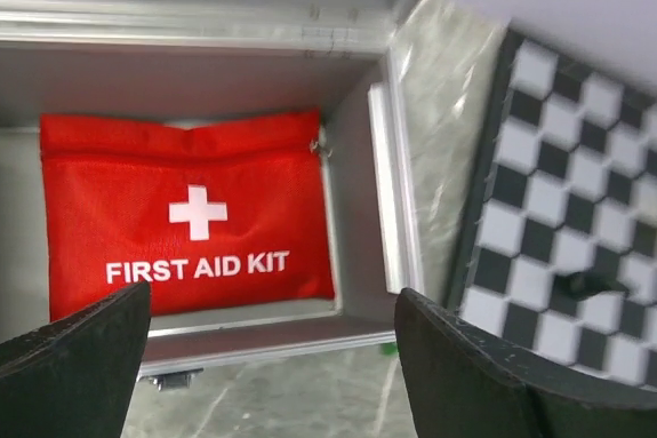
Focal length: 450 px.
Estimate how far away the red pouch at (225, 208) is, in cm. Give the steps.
Actual size: about 17.7 cm
Edges: (47, 218), (323, 203)
Size in pixels = sqrt((323 - 47)^2 + (218 - 203)^2) = 276 px
Depth = focal length * actual size / size in pixels = 450 * 17.7 / 276 = 28.9 cm
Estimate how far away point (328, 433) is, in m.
0.33
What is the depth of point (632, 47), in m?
0.39
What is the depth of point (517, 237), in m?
0.36
